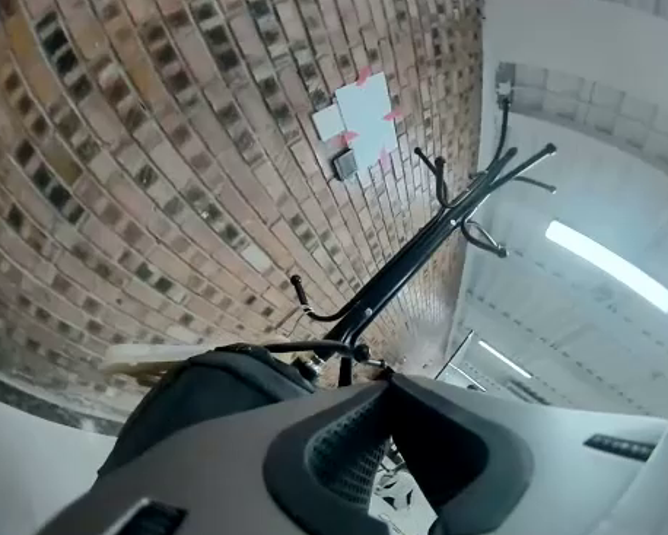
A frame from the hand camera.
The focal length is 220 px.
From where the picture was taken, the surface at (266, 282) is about 76.2 centimetres away.
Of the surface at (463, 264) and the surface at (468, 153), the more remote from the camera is the surface at (463, 264).
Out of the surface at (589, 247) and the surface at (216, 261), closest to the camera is the surface at (216, 261).
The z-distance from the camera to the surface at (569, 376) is 195.9 centimetres.
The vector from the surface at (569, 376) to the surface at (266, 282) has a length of 431.2 centimetres.
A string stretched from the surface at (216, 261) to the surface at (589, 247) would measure 189.2 centimetres.
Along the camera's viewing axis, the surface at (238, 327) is 78.2 centimetres out.
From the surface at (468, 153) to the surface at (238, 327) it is 147.7 centimetres.
